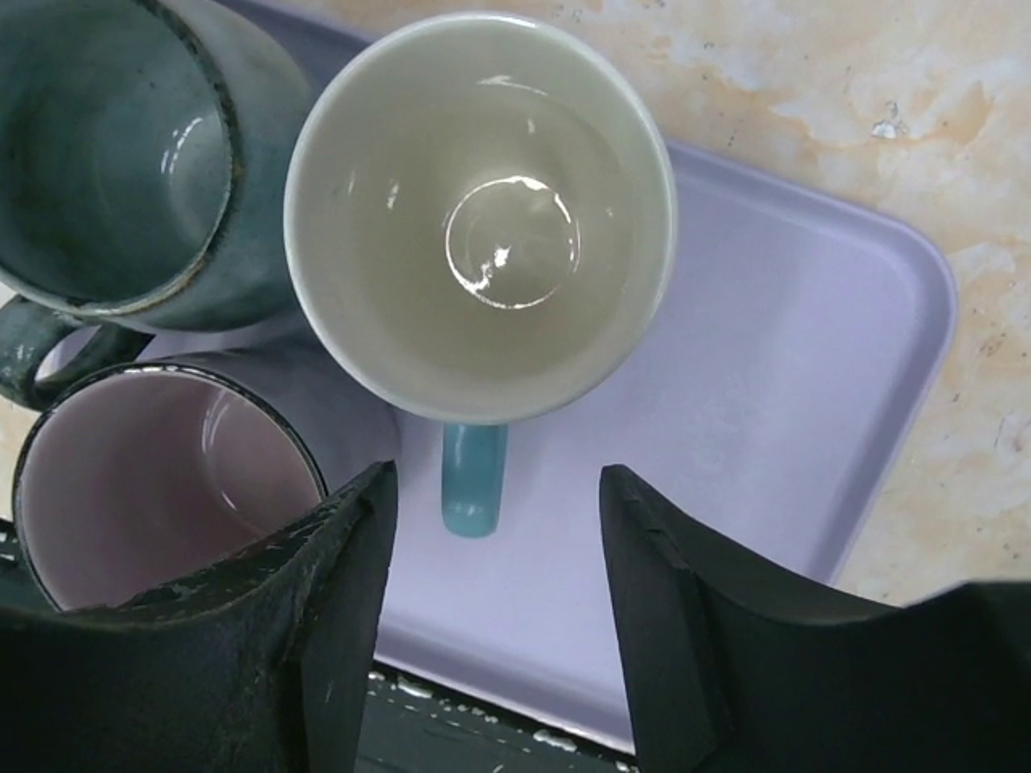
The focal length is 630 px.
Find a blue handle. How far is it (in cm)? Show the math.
Pixel: (474, 450)
Opposite edges: (441, 479), (501, 482)
Size in the image = sqrt((501 - 441)**2 + (482 - 479)**2) = 60 px
Actual size ~ 1.4 cm
Depth = focal length * actual size / size in the image = 630 * 1.4 / 60 = 14.7 cm
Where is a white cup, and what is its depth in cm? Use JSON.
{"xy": [430, 169], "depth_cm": 16.6}
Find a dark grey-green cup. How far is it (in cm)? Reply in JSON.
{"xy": [152, 116], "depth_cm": 20.5}
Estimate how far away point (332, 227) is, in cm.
13.9
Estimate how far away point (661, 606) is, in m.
0.090
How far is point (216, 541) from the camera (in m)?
0.228
